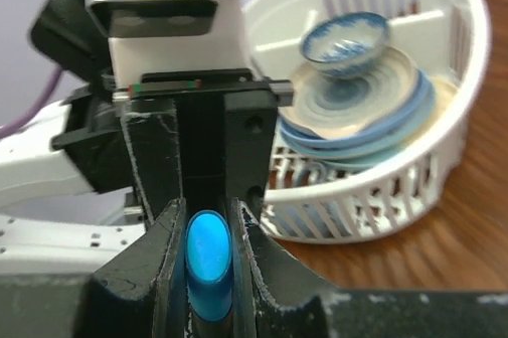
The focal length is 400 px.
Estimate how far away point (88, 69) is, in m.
0.23
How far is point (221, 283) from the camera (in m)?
0.12
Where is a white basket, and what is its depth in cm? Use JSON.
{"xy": [436, 9], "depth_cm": 50.9}
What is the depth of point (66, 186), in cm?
29.4
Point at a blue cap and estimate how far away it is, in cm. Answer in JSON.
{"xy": [209, 276], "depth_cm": 11.6}
